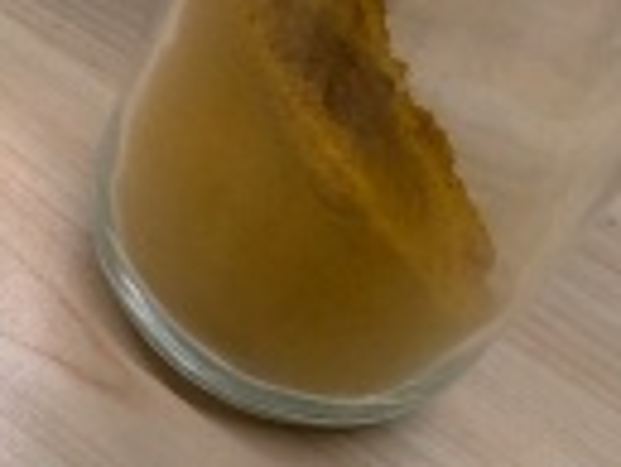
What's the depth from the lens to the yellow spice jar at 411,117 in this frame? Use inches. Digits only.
2.9

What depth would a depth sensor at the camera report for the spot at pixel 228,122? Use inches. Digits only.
3.2

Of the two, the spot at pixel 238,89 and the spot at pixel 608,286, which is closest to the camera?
spot at pixel 238,89

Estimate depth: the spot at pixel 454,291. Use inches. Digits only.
3.4

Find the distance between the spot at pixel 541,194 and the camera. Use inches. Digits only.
3.2

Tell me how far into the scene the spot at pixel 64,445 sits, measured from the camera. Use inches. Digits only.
3.6

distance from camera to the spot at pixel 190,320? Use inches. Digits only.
3.7

